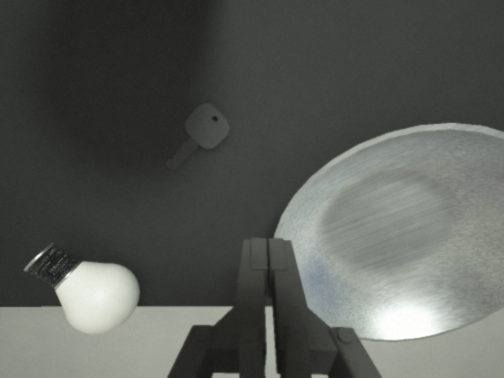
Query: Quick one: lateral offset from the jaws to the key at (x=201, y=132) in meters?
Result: Left 0.04 metres
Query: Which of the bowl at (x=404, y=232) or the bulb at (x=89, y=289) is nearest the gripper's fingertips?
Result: The bowl
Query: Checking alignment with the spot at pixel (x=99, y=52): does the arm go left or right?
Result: Left
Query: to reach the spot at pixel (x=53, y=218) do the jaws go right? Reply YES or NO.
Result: NO
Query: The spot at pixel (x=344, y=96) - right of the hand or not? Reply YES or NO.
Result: YES
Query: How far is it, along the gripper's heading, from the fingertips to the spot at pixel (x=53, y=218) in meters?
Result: About 0.08 metres
